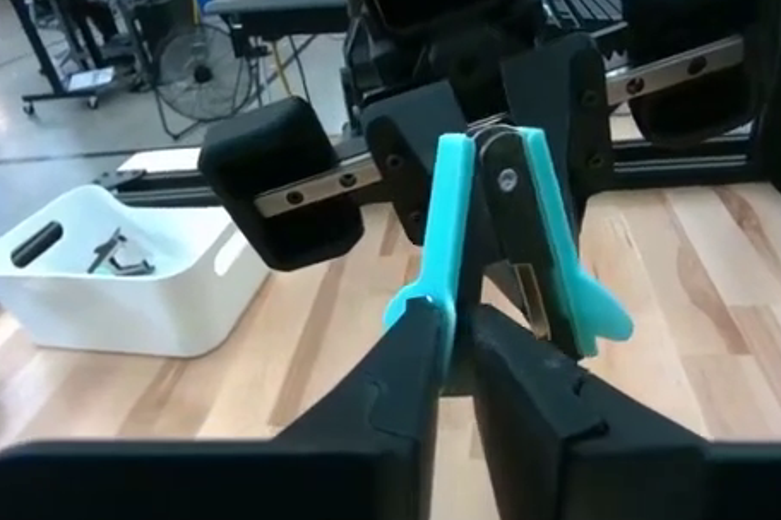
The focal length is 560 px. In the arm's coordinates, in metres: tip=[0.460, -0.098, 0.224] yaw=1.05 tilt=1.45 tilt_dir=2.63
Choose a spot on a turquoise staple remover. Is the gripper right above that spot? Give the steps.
Turquoise staple remover: pixel (454, 207)
Spot straight below the gripper: (455, 326)
Offset right in the picture ≈ 0.002 m
Offset up in the picture ≈ 0.015 m
Picture right, in the arm's axes = (cos(yaw), sin(yaw)) = (cos(1.05), sin(1.05)) = (0.498, 0.867)
Picture up, in the arm's axes = (-sin(yaw), cos(yaw)) = (-0.867, 0.498)
Move = offset right × picture right + offset up × picture up = 0.002 × (0.498, 0.867) + 0.015 × (-0.867, 0.498) = (-0.012, 0.009) m
New position = tip + move = (0.460, -0.098) + (-0.012, 0.009) = (0.448, -0.089) m
Distance to move = √((-0.012)² + 0.009²) = 0.015 m
Lined up (within 0.02 m)? 0.015 < 0.02, so yes
